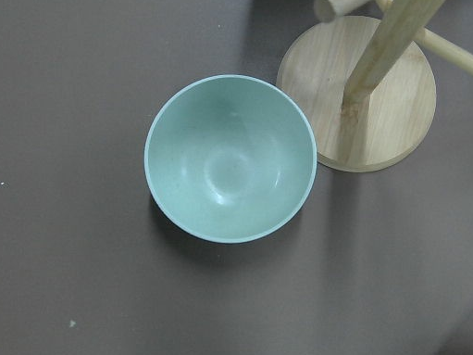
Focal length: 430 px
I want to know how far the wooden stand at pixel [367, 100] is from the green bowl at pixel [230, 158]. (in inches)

around 5.4 inches

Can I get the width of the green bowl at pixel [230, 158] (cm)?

around 13.4 centimeters

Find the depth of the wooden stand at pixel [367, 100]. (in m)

around 0.394 meters

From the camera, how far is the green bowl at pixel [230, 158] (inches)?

around 15.0 inches

